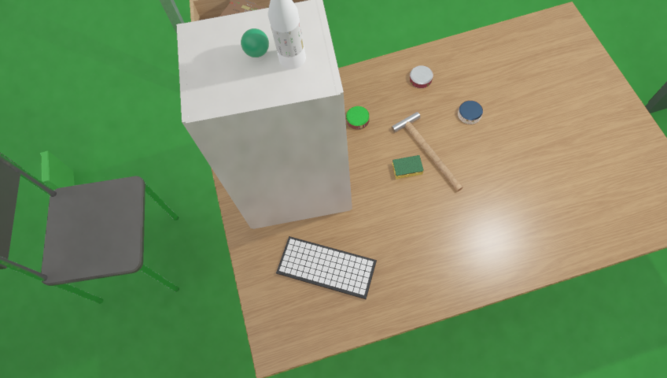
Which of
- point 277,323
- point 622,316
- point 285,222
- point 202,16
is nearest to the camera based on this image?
point 202,16

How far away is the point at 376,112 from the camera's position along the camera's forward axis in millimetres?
1801

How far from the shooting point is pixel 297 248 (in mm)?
1585

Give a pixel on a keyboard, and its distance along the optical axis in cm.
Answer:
[326,267], 155.3 cm

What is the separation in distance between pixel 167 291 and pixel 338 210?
1.215 metres

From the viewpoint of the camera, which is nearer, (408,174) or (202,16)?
(202,16)

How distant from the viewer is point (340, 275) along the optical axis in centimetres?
153.9

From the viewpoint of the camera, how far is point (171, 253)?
8.113 ft

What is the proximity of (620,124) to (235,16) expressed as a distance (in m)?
1.382

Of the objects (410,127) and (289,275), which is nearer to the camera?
(289,275)

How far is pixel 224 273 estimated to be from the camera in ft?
7.915

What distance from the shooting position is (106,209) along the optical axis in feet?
6.847

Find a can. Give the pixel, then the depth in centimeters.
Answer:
(470,112), 173.5 centimeters

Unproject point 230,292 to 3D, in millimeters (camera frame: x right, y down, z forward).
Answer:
(-502, 506, 2371)

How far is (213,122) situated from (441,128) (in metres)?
0.964

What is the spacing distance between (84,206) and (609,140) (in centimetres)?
209.7

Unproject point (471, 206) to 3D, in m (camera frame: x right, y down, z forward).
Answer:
(0.463, 0.059, 1.624)

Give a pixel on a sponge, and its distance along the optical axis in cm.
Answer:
(407,167), 166.5 cm

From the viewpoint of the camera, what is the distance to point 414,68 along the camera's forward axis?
6.004 feet

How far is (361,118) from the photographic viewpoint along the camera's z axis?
1.753m
